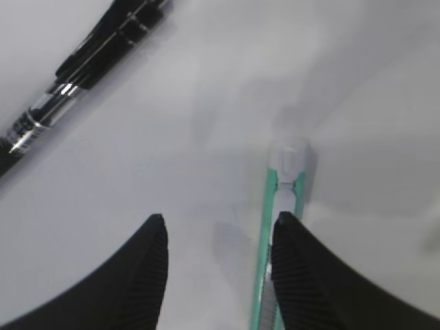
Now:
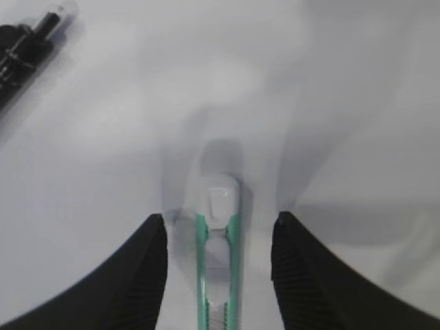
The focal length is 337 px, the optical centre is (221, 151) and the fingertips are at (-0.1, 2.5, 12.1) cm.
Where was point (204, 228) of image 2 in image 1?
[274, 181]
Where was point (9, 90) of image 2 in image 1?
[125, 47]
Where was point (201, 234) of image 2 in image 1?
[272, 186]
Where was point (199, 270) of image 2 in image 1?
[263, 223]
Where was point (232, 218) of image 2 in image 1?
[300, 174]
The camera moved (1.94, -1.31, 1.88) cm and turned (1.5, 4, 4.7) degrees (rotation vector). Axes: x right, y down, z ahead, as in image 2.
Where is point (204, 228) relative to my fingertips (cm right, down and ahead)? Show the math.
Same point in image 1: (274, 181)
Lens distortion: small
With the camera's turn undone = (274, 181) rotated by (-1.5, -4, -4.7) degrees = (253, 186)
Shift in x = 253 - 204 = 49 px
Pixels from centre = 253 - 221 = 32 px
Depth = (focal length * move right - pixels from centre * move ahead) / shift = (337 * 1.94 - 32 * 1.88) / 49 = (653.78 - 60.16) / 49 = 593.62 / 49 = 12.1 cm
Right of the camera = (x - centre x) * depth / focal length = (204 - 221) * 12.1 / 337 = -0.6 cm
Down from the camera = (y - centre y) * depth / focal length = (228 - 151) * 12.1 / 337 = 2.8 cm
Offset = (right, down, depth) - fingertips = (-0.6, 2.8, 12.1) - (-0.1, 2.5, 12.1) = (-0.5, 0.3, 0.0) cm
Is that point where the fingertips would close? yes
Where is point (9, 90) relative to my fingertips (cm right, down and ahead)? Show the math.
Same point in image 1: (125, 47)
Lens distortion: small
With the camera's turn undone = (125, 47) rotated by (-1.5, -4, -4.7) degrees = (92, 64)
Shift in x = 92 - 9 = 83 px
Pixels from centre = 92 - 221 = -129 px
Depth = (focal length * move right - pixels from centre * move ahead) / shift = (337 * 1.94 - (-129) * 1.88) / 83 = (653.78 - (-242.52)) / 83 = 896.3 / 83 = 10.8 cm
Right of the camera = (x - centre x) * depth / focal length = (9 - 221) * 10.8 / 337 = -6.8 cm
Down from the camera = (y - centre y) * depth / focal length = (90 - 151) * 10.8 / 337 = -2.0 cm
Offset = (right, down, depth) - fingertips = (-6.8, -2.0, 10.8) - (-0.1, 2.5, 12.1) = (-6.7, -4.5, -1.3) cm
Is that point where the fingertips would close? no
